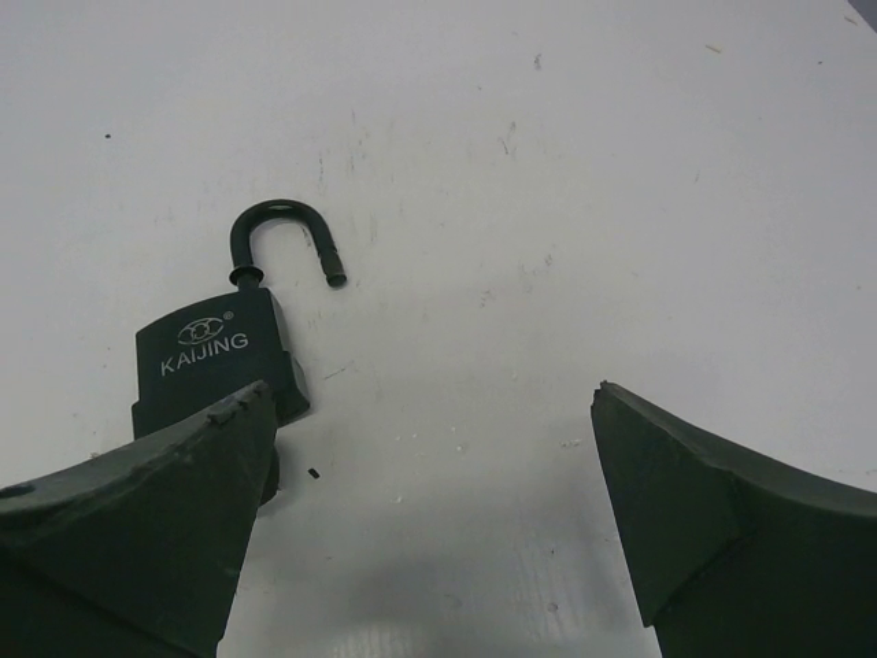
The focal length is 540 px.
The TCP must translate sideways to align with the black padlock located at (221, 343), by 75 mm left.
Counting only the direction the gripper points, the black padlock located at (221, 343) is ahead of the jaw tips by 34 mm.
